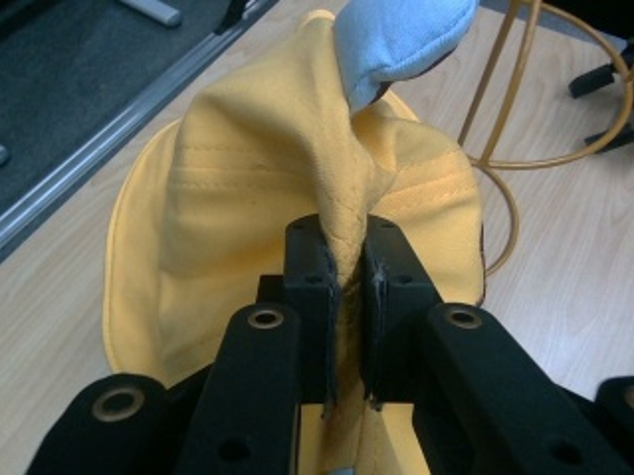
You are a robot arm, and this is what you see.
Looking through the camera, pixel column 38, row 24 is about 1487 millimetres away.
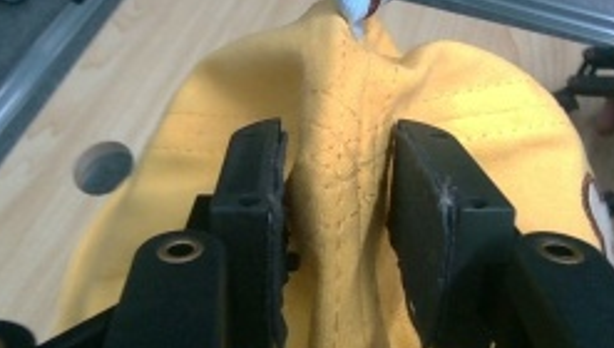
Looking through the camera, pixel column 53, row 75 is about 1233 millimetres away.
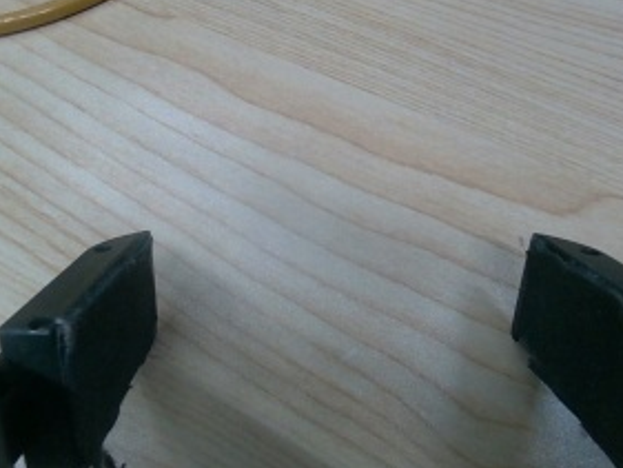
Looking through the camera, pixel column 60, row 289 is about 67 millimetres away.
